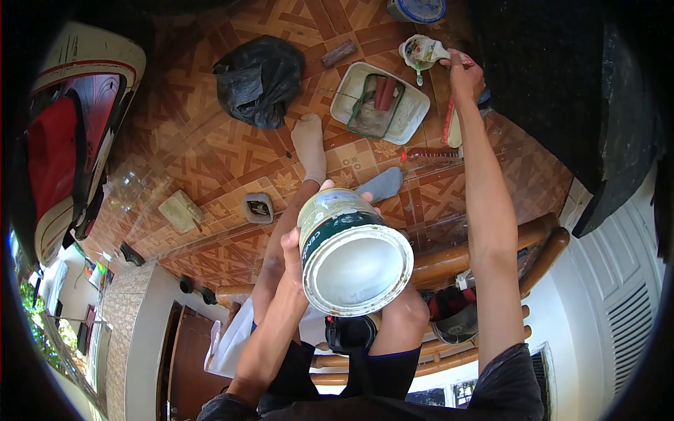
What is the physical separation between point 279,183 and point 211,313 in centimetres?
143.3

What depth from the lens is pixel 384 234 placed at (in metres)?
0.19

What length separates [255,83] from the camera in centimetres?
37.1

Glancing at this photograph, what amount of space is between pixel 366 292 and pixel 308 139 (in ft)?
1.70

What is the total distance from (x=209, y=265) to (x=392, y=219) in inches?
44.11

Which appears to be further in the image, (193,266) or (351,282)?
(193,266)

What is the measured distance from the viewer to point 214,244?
1.00 m

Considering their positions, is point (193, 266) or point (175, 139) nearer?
point (175, 139)

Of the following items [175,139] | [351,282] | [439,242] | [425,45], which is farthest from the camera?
[439,242]

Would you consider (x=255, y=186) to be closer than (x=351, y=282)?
No

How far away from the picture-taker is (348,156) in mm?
738

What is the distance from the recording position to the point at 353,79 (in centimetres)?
54.4

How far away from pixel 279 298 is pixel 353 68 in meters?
0.60

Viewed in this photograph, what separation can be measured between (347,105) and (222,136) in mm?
440

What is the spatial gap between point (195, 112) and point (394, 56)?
0.67 metres

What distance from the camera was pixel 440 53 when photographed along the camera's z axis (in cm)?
34.5

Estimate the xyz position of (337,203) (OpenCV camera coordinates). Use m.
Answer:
(-0.005, -0.005, 0.235)

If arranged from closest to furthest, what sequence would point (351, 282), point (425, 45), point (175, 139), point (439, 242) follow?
point (351, 282)
point (425, 45)
point (175, 139)
point (439, 242)

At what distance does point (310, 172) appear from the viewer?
68.6 centimetres

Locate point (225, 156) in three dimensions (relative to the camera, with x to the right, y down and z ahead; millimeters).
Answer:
(-435, -193, 704)

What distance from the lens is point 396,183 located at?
2.485 ft

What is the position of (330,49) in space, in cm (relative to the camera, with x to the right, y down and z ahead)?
(-3.1, -44.2, 47.8)

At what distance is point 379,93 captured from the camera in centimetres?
54.6
